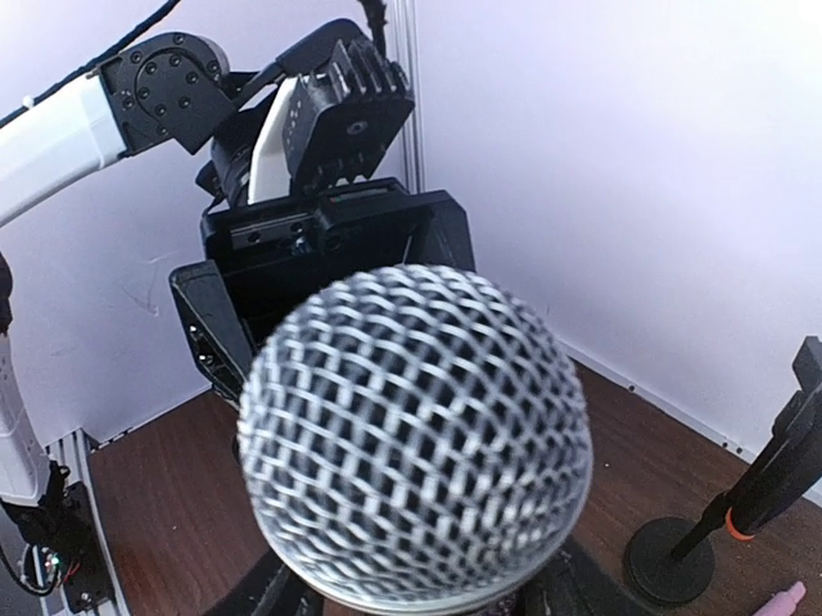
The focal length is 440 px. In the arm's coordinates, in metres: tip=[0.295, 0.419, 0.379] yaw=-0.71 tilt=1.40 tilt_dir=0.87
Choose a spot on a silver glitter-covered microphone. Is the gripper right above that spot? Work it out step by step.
Silver glitter-covered microphone: pixel (415, 436)
Spot straight below the gripper: (424, 537)
Offset right in the picture ≈ 0.001 m
Offset up in the picture ≈ -0.014 m, ignoring height (the point only appears above the landing spot because of the viewpoint)
Picture right, in the arm's axes = (cos(yaw), sin(yaw)) = (cos(-0.71), sin(-0.71)) = (0.758, -0.652)
Picture up, in the arm's axes = (-sin(yaw), cos(yaw)) = (0.652, 0.758)
Move = offset right × picture right + offset up × picture up = 0.001 × (0.758, -0.652) + (-0.014) × (0.652, 0.758) = (-0.008, -0.011) m
Target = tip + move = (0.295, 0.419) + (-0.008, -0.011) = (0.287, 0.408) m
Distance to move = √((-0.008)² + (-0.011)²) = 0.014 m
Lined up (within 0.02 m)? 0.014 < 0.02, so yes
